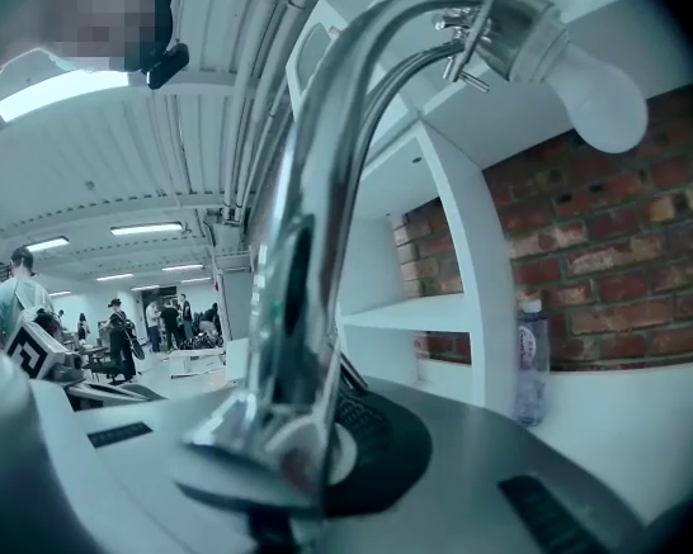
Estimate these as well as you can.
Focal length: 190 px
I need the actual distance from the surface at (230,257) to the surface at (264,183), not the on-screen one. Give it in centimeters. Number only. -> 132
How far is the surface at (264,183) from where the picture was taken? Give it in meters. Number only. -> 1.98
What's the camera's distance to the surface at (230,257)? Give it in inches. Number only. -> 103
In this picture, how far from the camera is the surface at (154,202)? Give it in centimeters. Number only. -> 191
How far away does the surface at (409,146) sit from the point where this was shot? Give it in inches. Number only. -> 9
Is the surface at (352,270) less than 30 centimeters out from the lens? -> No
